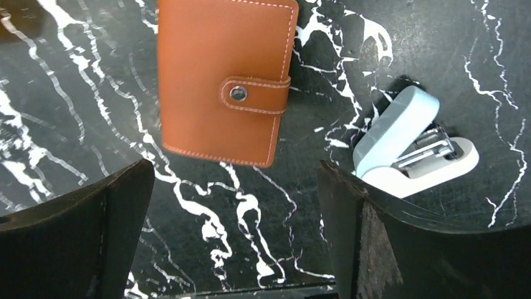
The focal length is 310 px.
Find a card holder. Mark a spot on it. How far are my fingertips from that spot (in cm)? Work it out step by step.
Where the fingertips would meet: at (232, 167), depth ≈ 14.9 cm
Card holder: at (224, 73), depth ≈ 17.7 cm
Forward = object depth − fingertip depth = 17.7 − 14.9 = 2.8 cm
Right of the fingertips ≈ -0.6 cm
Down from the fingertips ≈ -5.0 cm
Distance = √(forward² + right² + down²) = √(2.8² + (-0.6)² + (-5.0)²) = 5.8 cm
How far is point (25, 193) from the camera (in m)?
0.289
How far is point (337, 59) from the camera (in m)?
0.181
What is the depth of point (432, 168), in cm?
17.5
